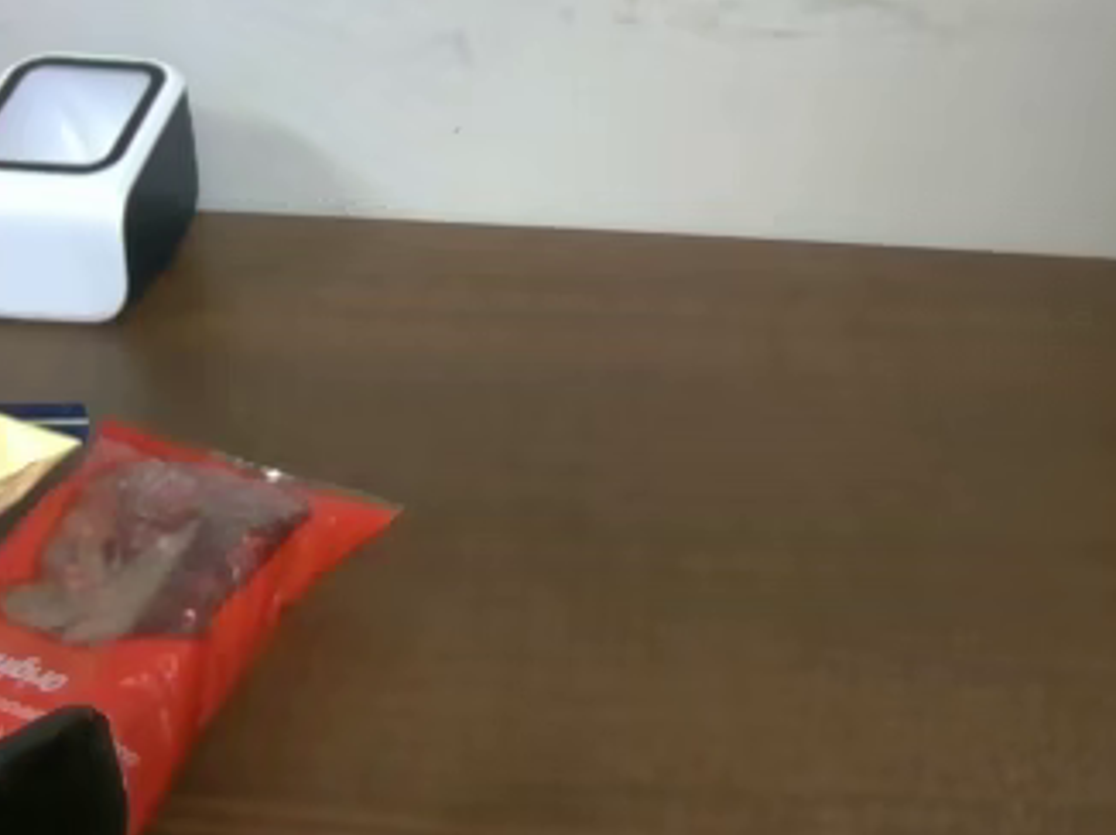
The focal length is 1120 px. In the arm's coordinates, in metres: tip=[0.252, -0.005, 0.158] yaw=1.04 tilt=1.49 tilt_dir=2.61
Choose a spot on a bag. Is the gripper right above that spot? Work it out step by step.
Bag: at (121, 607)
Where the gripper would land: below the image
Offset right in the image ≈ -0.140 m
Offset up in the image ≈ 0.163 m
Image right, in the arm's axes = (cos(yaw), sin(yaw)) = (cos(1.04), sin(1.04)) = (0.506, 0.862)
Image up, in the arm's axes = (-sin(yaw), cos(yaw)) = (-0.862, 0.506)
Move = offset right * image right + offset up * image up = -0.140 * (0.506, 0.862) + 0.163 * (-0.862, 0.506) = (-0.211, -0.038) m
Target = tip + move = (0.252, -0.005) + (-0.211, -0.038) = (0.041, -0.043) m
Length of the move = sqrt((-0.211)^2 + (-0.038)^2) = 0.214 m
Lined up (within 0.02 m)? 0.214 >= 0.02, so no
